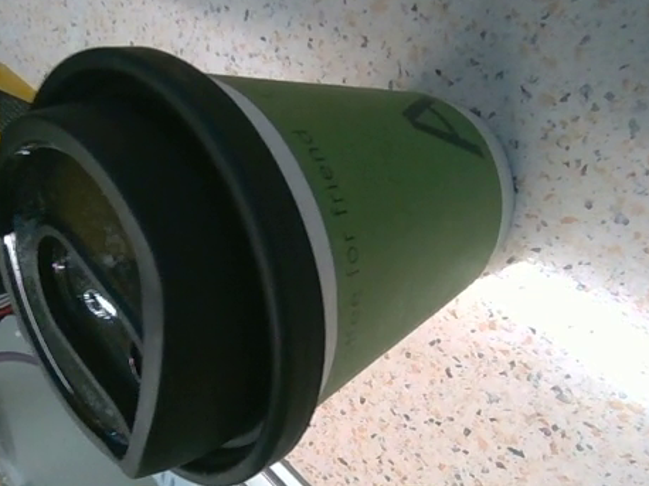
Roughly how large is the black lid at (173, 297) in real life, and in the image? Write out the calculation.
Real span ~ 8.3 cm
Edges: (67, 61), (253, 474)
Span in the image = sqrt((253 - 67)**2 + (474 - 61)**2) = 453 px
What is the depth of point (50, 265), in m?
0.115
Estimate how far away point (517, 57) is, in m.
0.149
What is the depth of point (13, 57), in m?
0.381
